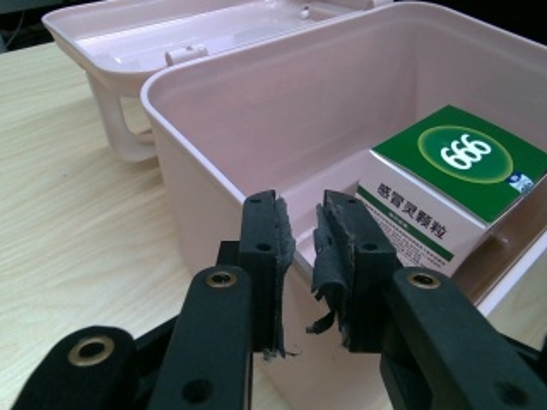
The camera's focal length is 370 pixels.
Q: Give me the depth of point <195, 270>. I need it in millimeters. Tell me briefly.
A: The camera sees point <195, 270> at a depth of 228 mm.
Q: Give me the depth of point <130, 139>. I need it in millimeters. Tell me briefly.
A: The camera sees point <130, 139> at a depth of 270 mm.
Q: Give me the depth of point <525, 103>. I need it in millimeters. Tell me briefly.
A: The camera sees point <525, 103> at a depth of 231 mm.
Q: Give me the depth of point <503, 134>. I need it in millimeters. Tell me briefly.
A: The camera sees point <503, 134> at a depth of 233 mm.
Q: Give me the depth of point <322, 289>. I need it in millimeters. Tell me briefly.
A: The camera sees point <322, 289> at a depth of 82 mm.
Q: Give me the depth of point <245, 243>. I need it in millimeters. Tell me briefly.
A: The camera sees point <245, 243> at a depth of 80 mm.
